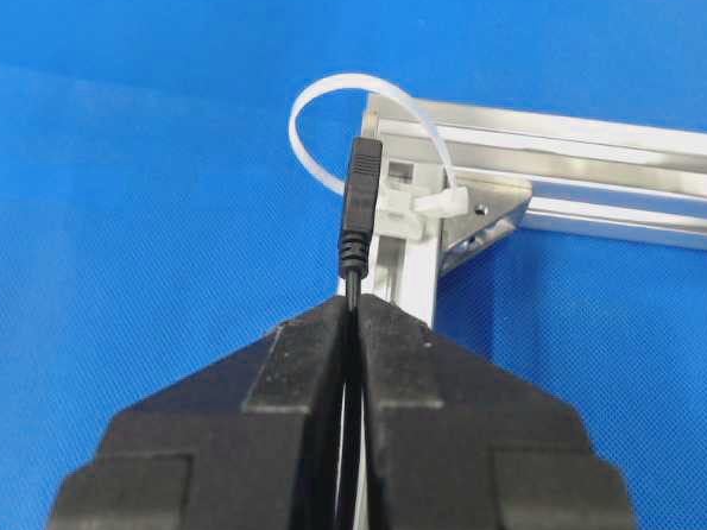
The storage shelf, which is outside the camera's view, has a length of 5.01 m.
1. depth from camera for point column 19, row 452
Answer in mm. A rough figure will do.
222 mm
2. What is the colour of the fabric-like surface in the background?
Blue
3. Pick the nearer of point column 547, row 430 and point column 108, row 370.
point column 547, row 430
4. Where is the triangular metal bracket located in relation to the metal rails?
The bracket is in the inner corner where the two metal rails meet.
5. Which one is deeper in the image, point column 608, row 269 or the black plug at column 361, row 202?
point column 608, row 269
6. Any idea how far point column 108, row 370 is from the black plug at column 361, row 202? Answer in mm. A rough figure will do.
120 mm
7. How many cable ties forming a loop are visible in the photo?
One
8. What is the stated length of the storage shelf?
5.01 m
